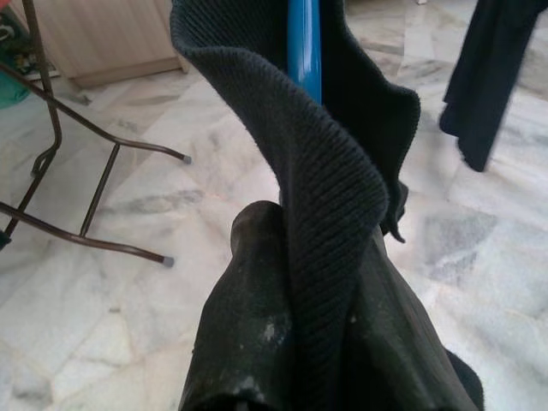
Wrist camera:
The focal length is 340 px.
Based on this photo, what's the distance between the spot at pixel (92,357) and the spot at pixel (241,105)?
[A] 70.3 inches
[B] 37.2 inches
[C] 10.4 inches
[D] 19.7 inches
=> B
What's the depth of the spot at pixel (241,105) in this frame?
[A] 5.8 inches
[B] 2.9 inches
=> B
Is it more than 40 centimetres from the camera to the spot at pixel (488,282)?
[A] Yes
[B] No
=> A
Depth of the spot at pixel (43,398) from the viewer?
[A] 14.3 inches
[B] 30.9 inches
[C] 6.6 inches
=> B
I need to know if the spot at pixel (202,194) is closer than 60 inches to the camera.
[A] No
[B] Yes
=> B
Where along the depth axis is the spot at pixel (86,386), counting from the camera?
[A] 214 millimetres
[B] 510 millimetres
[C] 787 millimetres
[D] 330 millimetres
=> C
